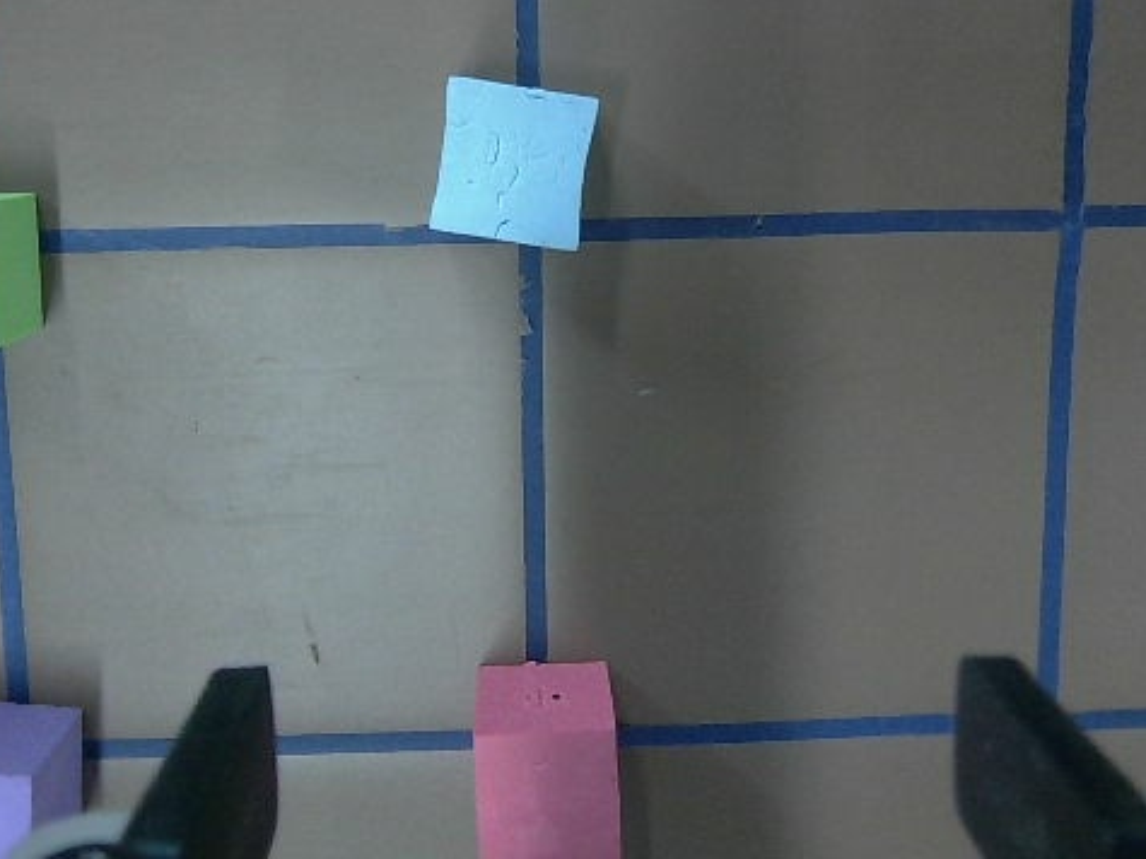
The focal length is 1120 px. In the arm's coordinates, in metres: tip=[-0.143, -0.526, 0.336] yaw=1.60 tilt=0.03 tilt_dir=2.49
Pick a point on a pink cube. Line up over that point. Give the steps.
Pink cube: pixel (548, 785)
Where the gripper would land: (538, 346)
Gap right in the image ≈ -0.001 m
Gap up in the image ≈ -0.178 m
Image right, in the arm's axes = (cos(yaw), sin(yaw)) = (cos(1.60), sin(1.60)) = (-0.029, 1.000)
Image up, in the arm's axes = (-sin(yaw), cos(yaw)) = (-1.000, -0.029)
Move = gap right * image right + gap up * image up = -0.001 * (-0.029, 1.000) + (-0.178) * (-1.000, -0.029) = (0.178, 0.004) m
Goal = tip + move = (-0.143, -0.526) + (0.178, 0.004) = (0.035, -0.522) m
Distance to move = sqrt(0.178^2 + 0.004^2) = 0.178 m
Lined up to begin with (within 0.02 m)? 0.178 >= 0.02, so no
